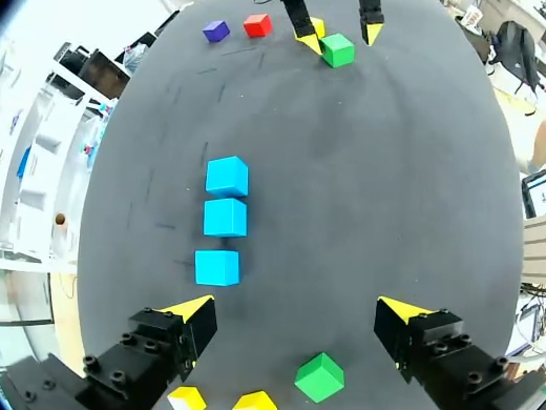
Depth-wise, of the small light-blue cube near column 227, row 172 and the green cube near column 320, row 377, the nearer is the green cube.
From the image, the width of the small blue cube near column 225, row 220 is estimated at 1.5 inches.
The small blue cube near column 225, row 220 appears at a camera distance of 7.1 inches.
